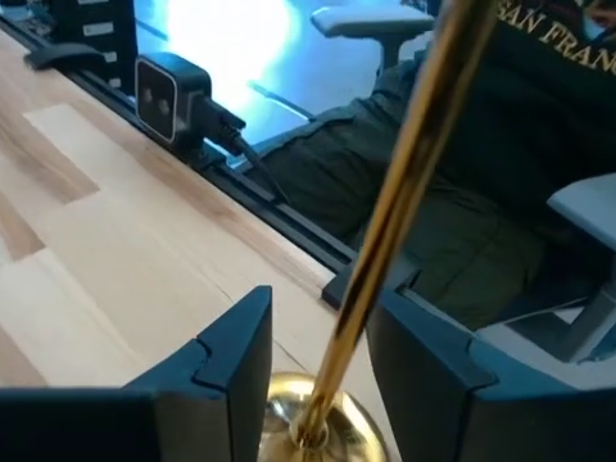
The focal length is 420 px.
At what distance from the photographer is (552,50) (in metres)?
0.598

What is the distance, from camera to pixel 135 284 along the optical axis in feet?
0.652

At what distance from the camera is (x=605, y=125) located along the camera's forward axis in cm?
58.6

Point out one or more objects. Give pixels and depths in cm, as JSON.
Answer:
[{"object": "seated person", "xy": [538, 154], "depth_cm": 64.5}]

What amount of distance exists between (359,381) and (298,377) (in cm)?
2.7

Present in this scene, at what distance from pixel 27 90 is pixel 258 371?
36.2 cm

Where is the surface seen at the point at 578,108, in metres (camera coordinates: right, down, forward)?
(0.375, -0.170, 0.597)

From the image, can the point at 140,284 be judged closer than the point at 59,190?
Yes

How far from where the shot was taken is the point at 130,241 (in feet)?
0.722

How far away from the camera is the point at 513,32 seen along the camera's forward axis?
0.624m

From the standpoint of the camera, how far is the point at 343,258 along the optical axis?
23.9 cm

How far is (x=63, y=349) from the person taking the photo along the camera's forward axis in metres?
0.167

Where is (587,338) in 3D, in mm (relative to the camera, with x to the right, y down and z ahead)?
(452, 174, 693)

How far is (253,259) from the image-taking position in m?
0.225

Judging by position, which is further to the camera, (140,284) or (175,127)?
(175,127)

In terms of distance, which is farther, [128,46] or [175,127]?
[128,46]

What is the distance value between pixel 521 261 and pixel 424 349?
646 mm

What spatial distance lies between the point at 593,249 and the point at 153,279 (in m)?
0.707
